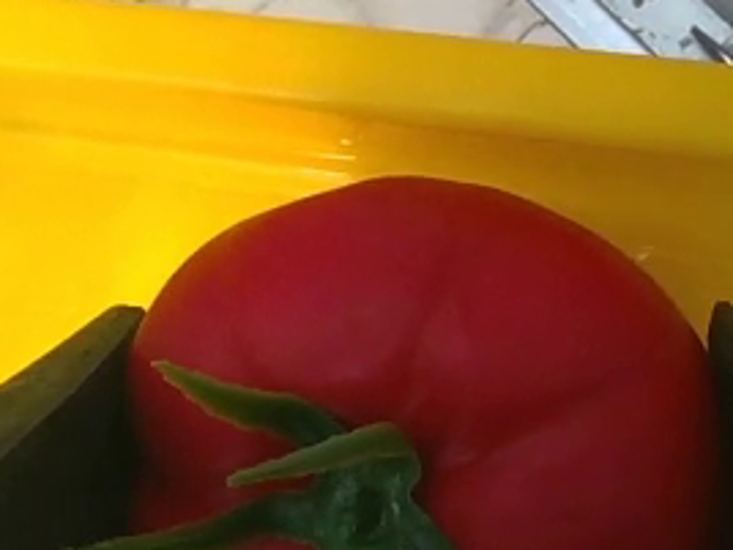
1. Checking: how far is the spot at (422, 302) from the spot at (168, 154), in millimetres? Answer in JSON.
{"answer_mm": 104}
2. Now determine: the spot at (422, 302) or the spot at (12, 181), which is farther from the camera? Answer in JSON.
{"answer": "spot at (12, 181)"}
3. the spot at (157, 403) further than 300 mm from cam
Answer in JSON.
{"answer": false}
